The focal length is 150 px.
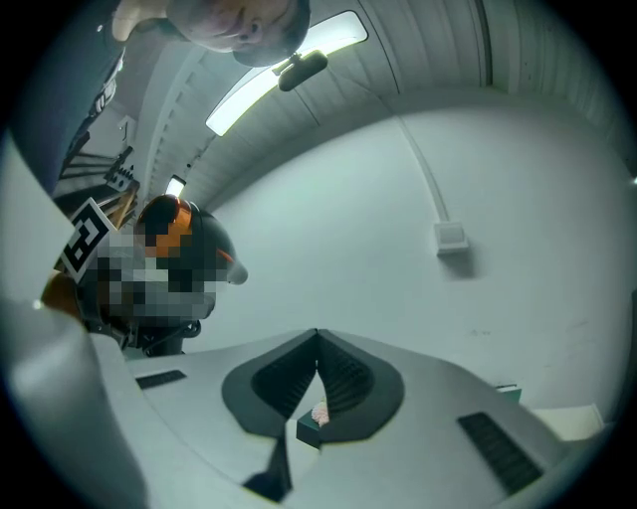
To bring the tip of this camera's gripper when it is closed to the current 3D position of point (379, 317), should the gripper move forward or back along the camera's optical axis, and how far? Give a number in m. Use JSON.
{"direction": "forward", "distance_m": 0.301}

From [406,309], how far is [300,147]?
4.254ft

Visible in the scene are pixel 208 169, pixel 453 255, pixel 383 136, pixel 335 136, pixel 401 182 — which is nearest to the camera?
pixel 453 255

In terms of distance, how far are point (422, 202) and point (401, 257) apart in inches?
8.73

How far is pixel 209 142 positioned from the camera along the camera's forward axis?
1175mm

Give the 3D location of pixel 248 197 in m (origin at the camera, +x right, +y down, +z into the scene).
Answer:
(-0.642, -0.512, 1.225)

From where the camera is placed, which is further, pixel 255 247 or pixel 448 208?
pixel 255 247

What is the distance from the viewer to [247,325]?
2.249 ft

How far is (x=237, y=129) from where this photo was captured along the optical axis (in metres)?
1.085

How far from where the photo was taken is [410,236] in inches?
17.36

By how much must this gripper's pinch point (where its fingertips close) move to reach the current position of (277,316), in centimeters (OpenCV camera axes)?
(-17.7, 21.7, 50.1)

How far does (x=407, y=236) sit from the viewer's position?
0.446 m

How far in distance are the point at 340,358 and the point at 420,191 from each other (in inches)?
23.82

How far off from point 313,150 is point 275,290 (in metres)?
0.961

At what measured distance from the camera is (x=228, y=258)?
172 millimetres

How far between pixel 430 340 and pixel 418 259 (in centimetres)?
23.2

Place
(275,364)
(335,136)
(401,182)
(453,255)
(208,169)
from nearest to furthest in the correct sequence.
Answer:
(275,364), (453,255), (401,182), (335,136), (208,169)

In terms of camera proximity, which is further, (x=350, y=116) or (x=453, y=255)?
(x=350, y=116)

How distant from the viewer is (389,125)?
66.1cm

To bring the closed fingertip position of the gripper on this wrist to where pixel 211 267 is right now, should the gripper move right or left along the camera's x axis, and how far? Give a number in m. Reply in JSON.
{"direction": "left", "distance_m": 0.115}

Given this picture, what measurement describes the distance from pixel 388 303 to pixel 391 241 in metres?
0.203

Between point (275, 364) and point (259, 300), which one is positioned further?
point (259, 300)

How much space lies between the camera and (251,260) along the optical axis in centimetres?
84.6

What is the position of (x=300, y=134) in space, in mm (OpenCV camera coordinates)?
(-186, -1123, 1182)

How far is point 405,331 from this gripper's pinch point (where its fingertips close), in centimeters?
38.6

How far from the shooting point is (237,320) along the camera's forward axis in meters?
0.739

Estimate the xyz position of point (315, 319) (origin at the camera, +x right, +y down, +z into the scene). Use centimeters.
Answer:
(-1.7, 23.5, 51.3)
